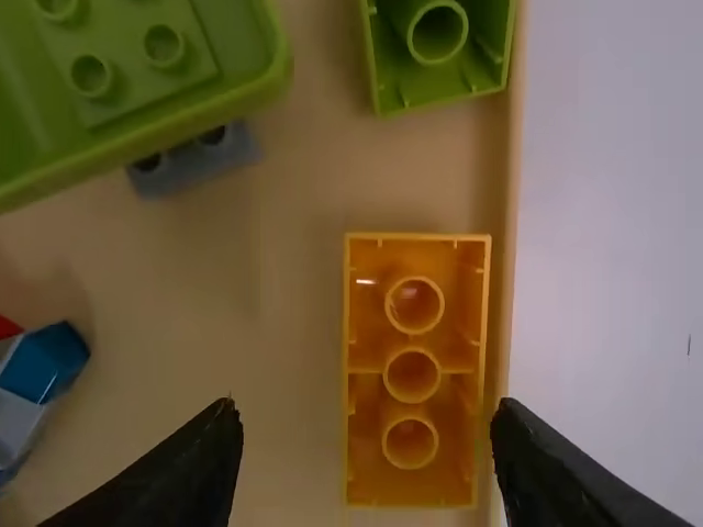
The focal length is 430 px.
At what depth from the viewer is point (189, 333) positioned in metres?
0.118

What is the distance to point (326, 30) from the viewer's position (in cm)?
10.8

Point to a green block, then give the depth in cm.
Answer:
[442,56], 9.5 cm

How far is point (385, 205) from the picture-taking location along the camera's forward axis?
0.114 m

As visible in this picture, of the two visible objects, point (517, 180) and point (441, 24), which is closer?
point (441, 24)

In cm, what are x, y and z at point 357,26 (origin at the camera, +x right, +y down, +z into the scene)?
(-0.1, -6.1, 10.8)

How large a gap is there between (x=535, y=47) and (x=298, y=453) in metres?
0.128

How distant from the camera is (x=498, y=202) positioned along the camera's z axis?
0.375 ft

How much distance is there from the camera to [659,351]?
12.2cm

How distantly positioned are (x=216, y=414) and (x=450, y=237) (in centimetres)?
5.9

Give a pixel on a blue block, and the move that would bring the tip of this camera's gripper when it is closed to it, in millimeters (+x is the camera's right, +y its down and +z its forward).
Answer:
(47, 360), offset (-77, -12, 9)

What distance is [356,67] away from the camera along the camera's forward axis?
0.109 metres

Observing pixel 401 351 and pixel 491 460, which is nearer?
pixel 401 351

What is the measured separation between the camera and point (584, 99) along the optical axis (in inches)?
4.45

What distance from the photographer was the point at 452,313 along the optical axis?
10.0 cm

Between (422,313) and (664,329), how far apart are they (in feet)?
0.253

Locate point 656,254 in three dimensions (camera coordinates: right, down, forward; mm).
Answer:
(82, -4, 119)

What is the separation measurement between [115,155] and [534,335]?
0.361ft

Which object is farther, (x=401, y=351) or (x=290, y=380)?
(x=290, y=380)

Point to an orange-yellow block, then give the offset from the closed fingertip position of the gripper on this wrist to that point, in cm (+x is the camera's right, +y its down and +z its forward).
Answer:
(412, 368), offset (1.1, -1.1, 0.5)
